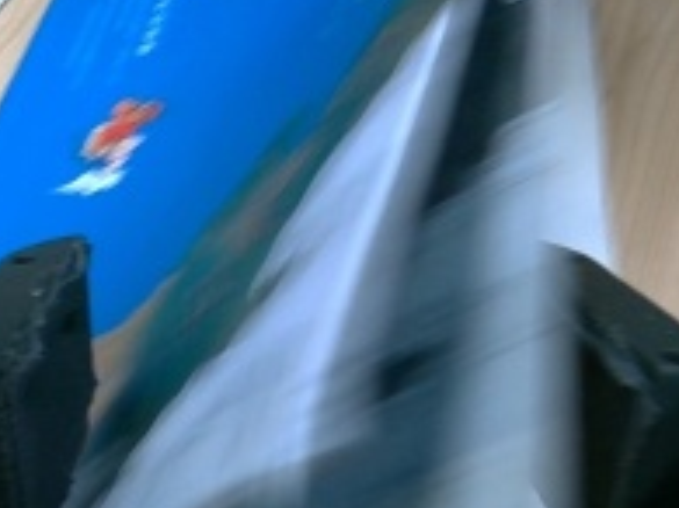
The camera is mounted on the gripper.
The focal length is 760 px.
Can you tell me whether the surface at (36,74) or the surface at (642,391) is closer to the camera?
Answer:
the surface at (642,391)
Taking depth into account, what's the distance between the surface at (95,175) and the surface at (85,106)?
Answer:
2.9 centimetres
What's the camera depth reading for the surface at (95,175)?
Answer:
18.7 centimetres
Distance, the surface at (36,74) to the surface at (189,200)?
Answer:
8.3 centimetres
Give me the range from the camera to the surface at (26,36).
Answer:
28.2 centimetres
